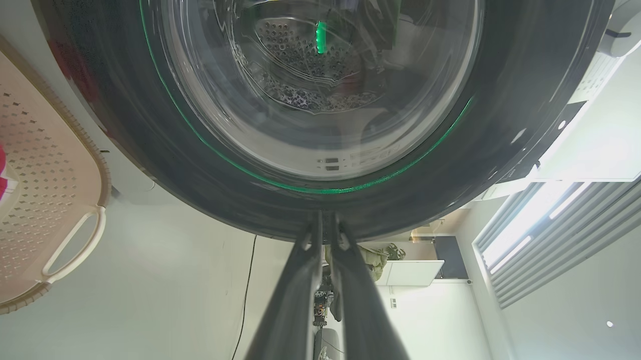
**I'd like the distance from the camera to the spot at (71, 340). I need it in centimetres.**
41.6 cm

